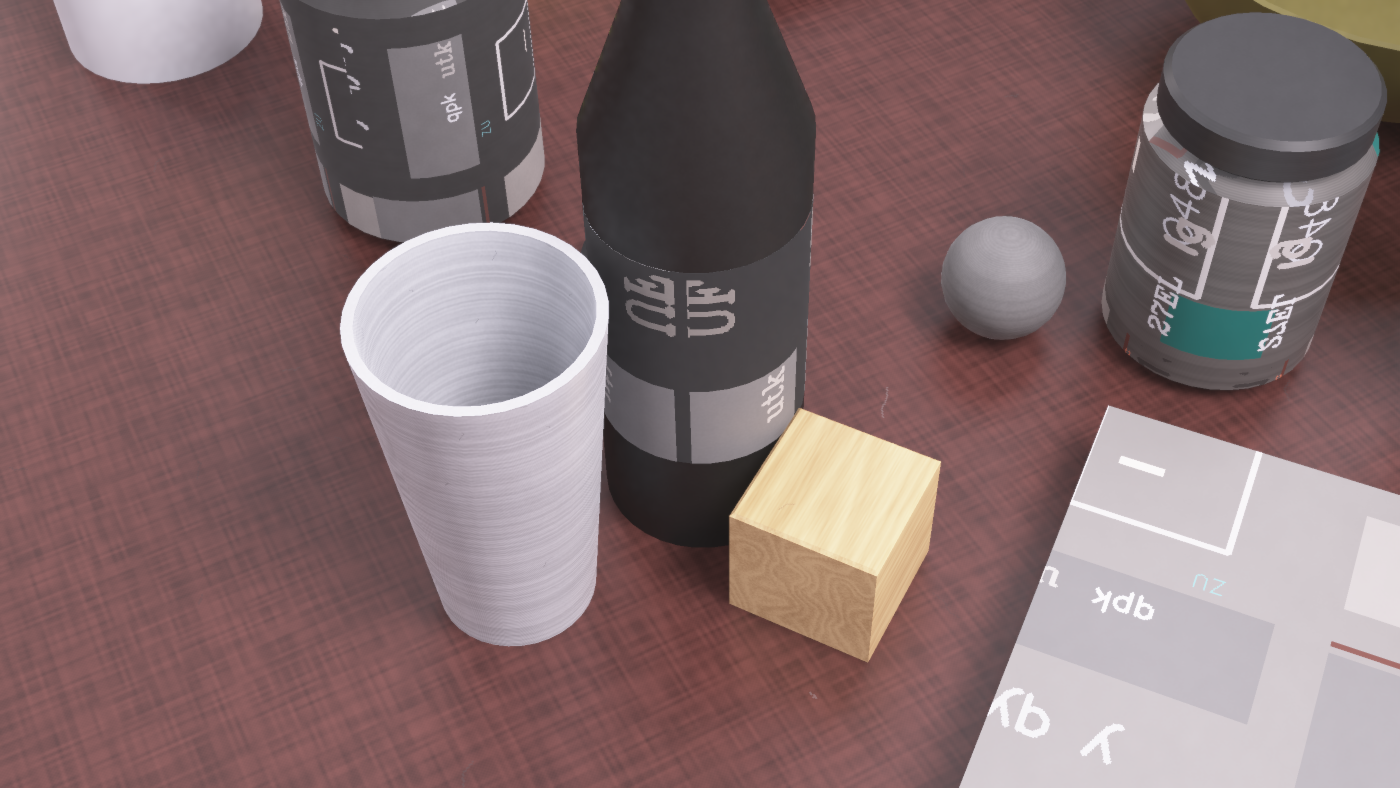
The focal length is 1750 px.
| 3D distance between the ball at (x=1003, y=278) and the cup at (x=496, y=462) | 7.7 inches |
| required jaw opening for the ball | 1.5 inches |
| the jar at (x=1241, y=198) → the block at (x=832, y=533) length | 6.0 inches |
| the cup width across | 2.3 inches |
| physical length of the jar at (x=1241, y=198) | 4.5 inches |
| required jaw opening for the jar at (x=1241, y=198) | 2.6 inches |
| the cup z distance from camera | 16.7 inches |
